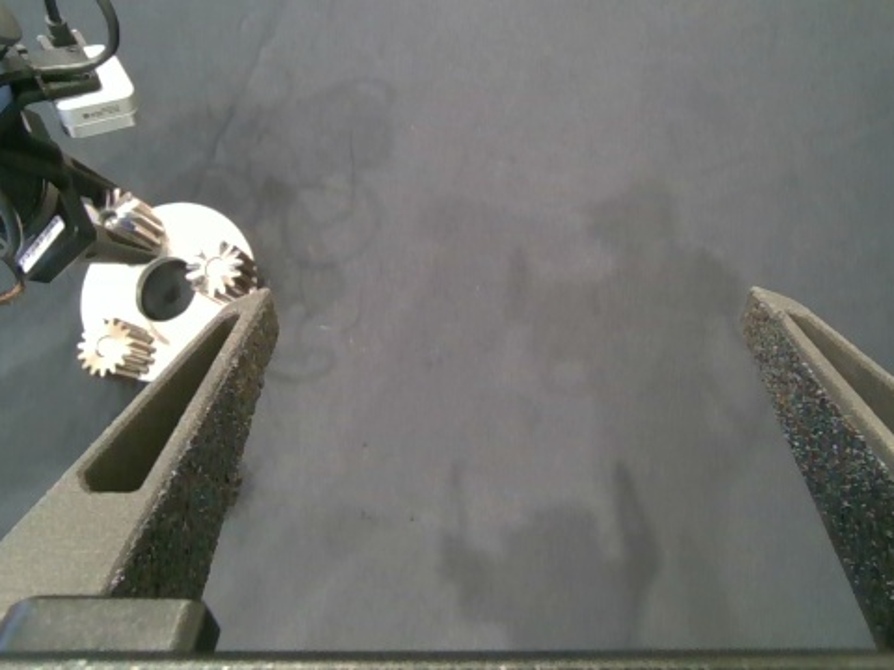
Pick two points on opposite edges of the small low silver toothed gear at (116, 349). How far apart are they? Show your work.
Real size ≈ 4.1 cm
Edges: (115, 375), (118, 318)
Size in the image = √((118 − 115)² + (375 − 318)²) = 57 px
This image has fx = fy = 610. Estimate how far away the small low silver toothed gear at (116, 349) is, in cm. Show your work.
Depth = focal length × real size / size in the image = 610 × 4.1 / 57 = 43.9 cm
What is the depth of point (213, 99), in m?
0.497
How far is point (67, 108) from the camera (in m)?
0.324
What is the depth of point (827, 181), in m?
0.406
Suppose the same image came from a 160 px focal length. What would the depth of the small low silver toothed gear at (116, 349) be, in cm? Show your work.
Depth = focal length × real size / size in the image = 160 × 4.1 / 57 = 11.5 cm
